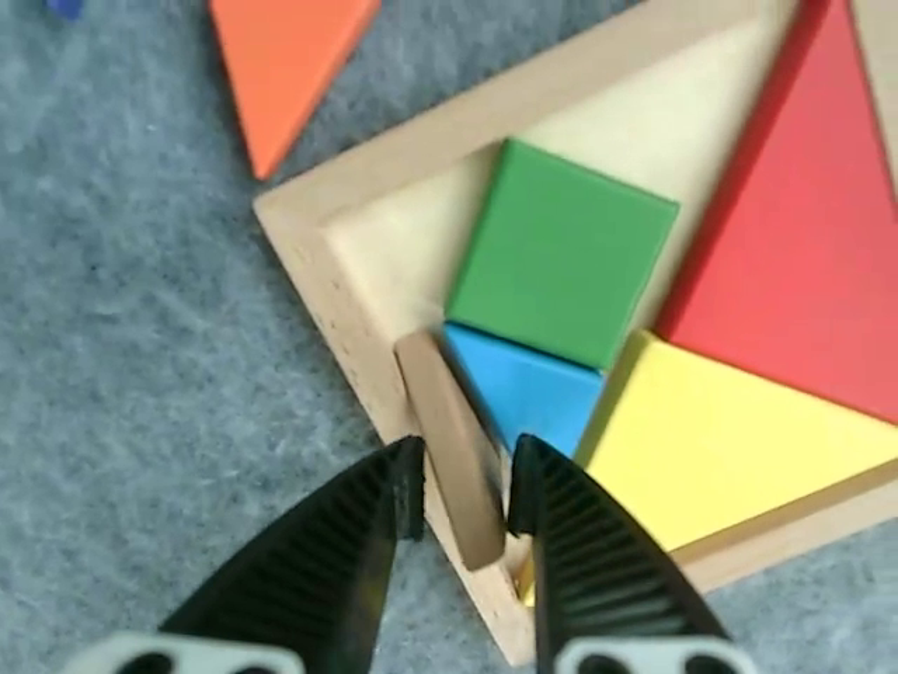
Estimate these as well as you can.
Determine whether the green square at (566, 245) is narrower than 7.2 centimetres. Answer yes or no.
Yes.
